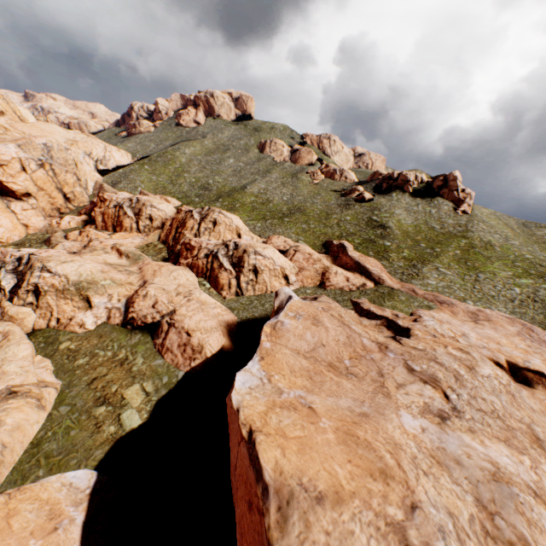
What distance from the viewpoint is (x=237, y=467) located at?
12211 millimetres

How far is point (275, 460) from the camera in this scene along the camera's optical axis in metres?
11.3

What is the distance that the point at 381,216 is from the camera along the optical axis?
6394cm

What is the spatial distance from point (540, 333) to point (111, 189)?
88.4m

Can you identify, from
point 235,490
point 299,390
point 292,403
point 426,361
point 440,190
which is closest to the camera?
point 235,490

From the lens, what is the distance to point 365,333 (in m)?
23.7

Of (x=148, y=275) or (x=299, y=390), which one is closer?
(x=299, y=390)

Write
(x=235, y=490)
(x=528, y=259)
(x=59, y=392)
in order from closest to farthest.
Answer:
(x=235, y=490)
(x=59, y=392)
(x=528, y=259)

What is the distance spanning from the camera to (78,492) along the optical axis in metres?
16.9

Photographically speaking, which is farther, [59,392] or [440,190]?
[440,190]

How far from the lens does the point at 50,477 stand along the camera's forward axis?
16.8 metres

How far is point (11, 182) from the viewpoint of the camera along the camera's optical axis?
176 ft

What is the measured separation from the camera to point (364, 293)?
38.9 m

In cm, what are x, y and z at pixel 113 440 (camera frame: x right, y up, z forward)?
(-1210, -1275, 2077)

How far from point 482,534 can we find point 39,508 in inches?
858

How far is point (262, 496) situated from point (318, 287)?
3259cm

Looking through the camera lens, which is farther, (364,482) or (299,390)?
(299,390)

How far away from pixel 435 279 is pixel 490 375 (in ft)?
80.5

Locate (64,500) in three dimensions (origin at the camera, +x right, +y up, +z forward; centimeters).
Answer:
(-1224, -1334, 1602)

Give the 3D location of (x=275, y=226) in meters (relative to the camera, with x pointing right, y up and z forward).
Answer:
(0.67, 10.39, 61.00)

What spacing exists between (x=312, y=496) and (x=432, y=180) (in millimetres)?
82575

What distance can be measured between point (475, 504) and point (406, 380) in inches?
297

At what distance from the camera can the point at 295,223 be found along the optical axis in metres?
62.5
